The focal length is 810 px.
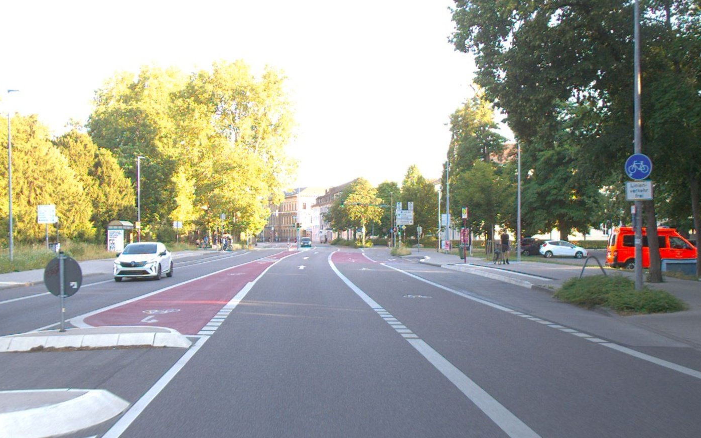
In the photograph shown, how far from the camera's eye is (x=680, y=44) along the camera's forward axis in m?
23.0

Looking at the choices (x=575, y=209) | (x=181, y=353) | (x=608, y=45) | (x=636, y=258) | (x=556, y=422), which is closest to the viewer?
(x=556, y=422)

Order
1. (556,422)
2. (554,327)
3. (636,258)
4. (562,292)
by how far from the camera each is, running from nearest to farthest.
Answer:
(556,422), (554,327), (562,292), (636,258)

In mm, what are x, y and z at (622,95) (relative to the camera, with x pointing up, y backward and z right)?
(3712, -25907, 8610)

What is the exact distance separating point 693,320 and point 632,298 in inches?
87.5

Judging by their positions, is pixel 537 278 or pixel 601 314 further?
pixel 537 278

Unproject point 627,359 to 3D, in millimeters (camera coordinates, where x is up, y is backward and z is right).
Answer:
(-1806, -11007, 3740)

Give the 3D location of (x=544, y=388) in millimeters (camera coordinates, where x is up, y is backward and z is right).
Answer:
(-1714, -8648, 2062)

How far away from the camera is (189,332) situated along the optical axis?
1317cm

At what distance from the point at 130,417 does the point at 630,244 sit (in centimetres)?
3714

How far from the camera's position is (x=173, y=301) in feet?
66.8

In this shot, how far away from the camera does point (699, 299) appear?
19630mm

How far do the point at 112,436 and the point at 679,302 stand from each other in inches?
595

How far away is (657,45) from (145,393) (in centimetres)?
2232

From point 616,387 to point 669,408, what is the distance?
1.14 m

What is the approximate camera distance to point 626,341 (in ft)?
42.9

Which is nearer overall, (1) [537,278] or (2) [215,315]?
(2) [215,315]

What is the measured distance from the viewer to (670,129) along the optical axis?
24.5m

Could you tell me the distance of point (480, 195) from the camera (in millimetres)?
53481

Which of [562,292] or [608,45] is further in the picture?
[608,45]

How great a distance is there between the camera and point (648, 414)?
24.3 feet

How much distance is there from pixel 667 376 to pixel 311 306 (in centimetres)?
1036

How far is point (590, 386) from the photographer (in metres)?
8.86
